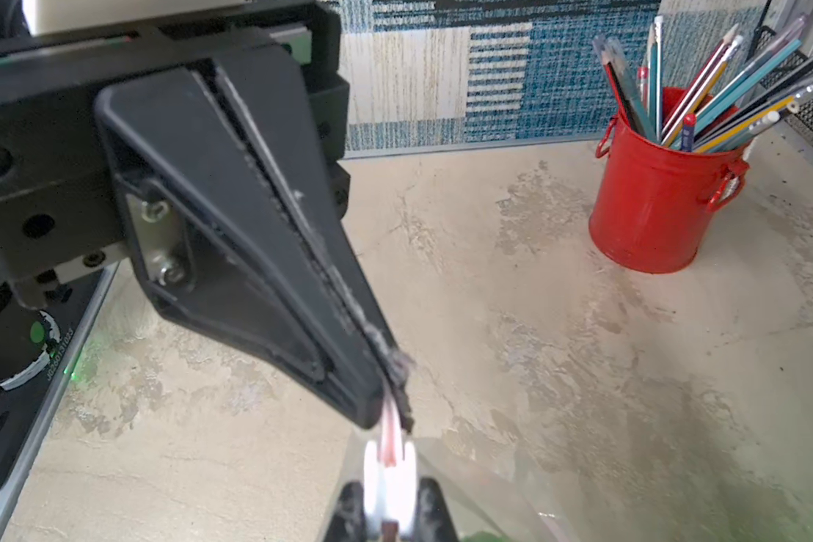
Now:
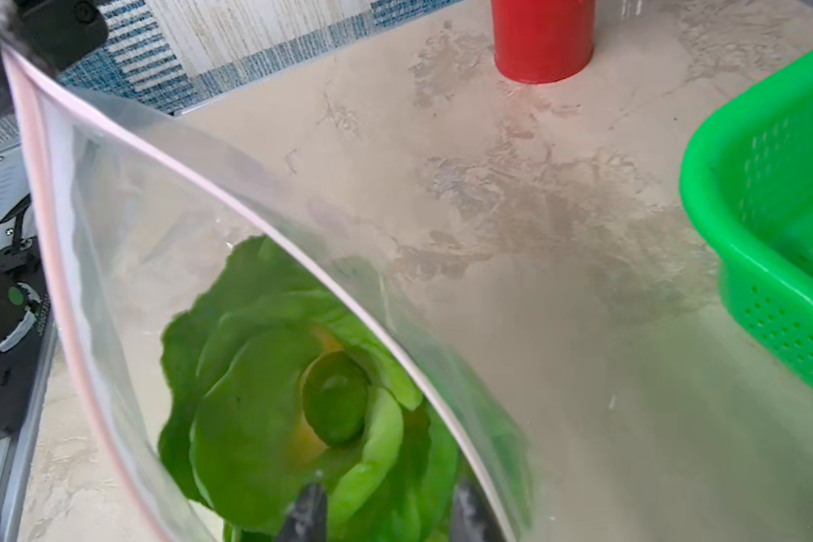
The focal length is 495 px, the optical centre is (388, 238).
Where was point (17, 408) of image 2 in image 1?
[1, 465]
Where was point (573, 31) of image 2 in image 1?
[686, 232]
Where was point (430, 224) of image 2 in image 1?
[493, 400]
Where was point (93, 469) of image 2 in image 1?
out of view
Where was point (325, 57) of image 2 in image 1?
[409, 155]
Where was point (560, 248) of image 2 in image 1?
[635, 488]
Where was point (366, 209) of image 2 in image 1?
[426, 355]
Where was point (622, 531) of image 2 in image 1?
out of view
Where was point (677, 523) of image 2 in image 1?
out of view
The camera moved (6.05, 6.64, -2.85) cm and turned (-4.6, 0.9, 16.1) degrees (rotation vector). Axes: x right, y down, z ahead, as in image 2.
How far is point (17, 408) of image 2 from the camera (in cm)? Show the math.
Match in image 1: (1, 465)
Lens distortion: small, but non-square pixels can throw off triangulation
Depth by eye ≈ 37.4 cm
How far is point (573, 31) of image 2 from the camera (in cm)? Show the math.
Match in image 1: (686, 232)
Lens distortion: small, but non-square pixels can throw off triangulation
Depth by eye ≈ 43.0 cm
